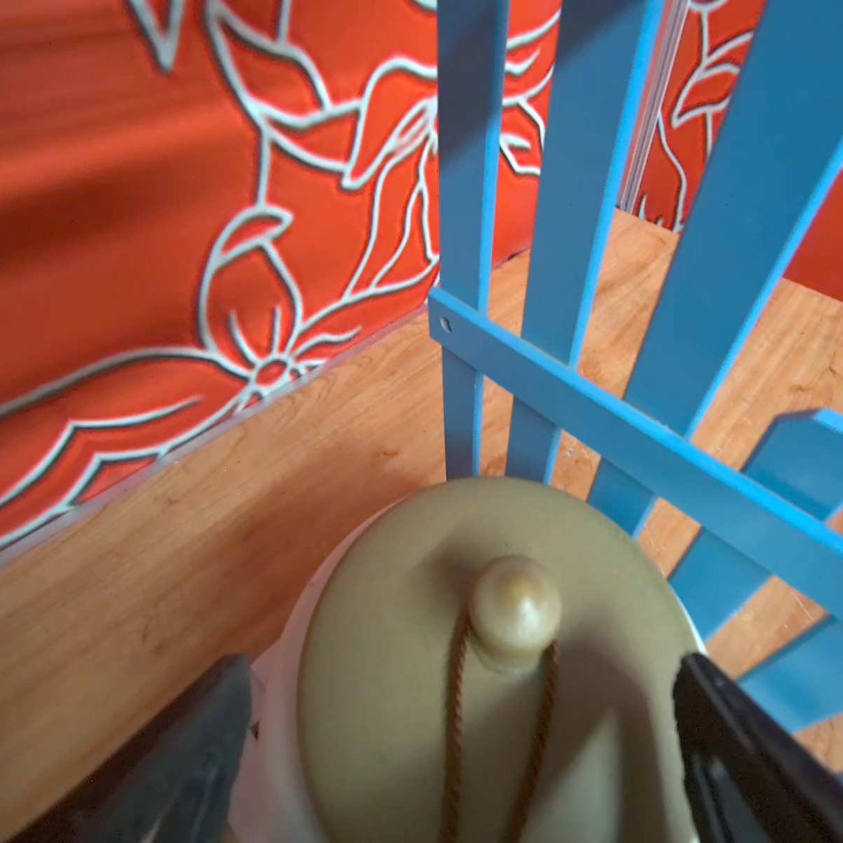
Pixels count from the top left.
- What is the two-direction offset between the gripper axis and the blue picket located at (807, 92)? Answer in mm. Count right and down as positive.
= (60, -97)
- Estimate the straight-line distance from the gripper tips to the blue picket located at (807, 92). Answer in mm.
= 118
